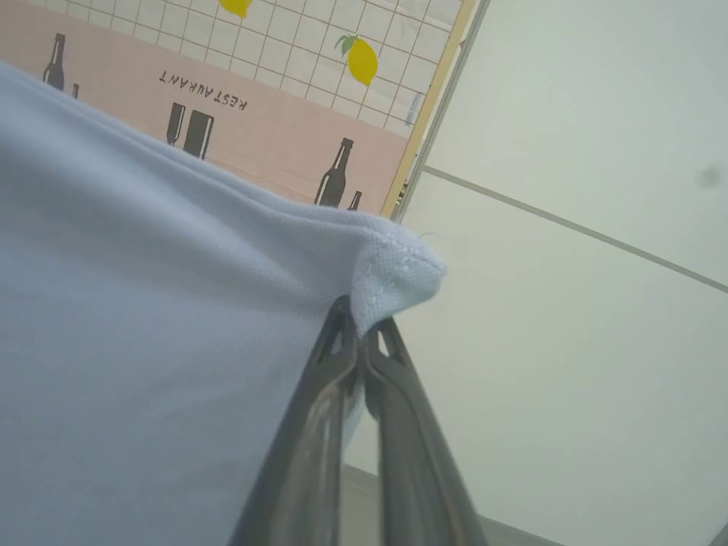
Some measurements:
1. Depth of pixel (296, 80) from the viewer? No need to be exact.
65 centimeters
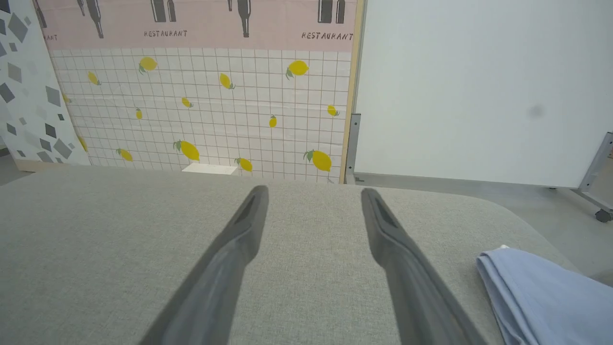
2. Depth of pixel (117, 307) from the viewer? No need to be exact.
23 centimeters
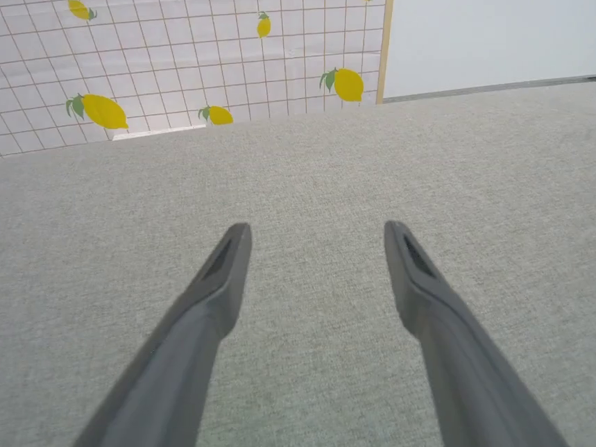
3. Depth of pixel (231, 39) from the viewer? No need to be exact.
73 centimeters
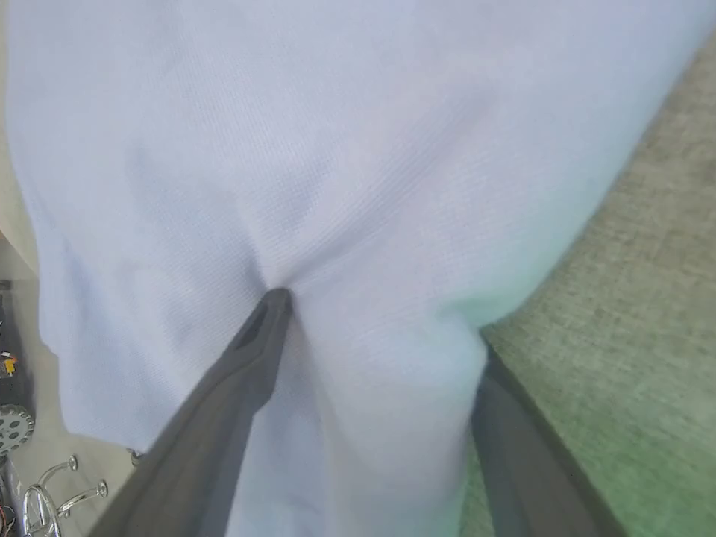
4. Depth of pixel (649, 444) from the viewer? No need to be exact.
7 centimeters
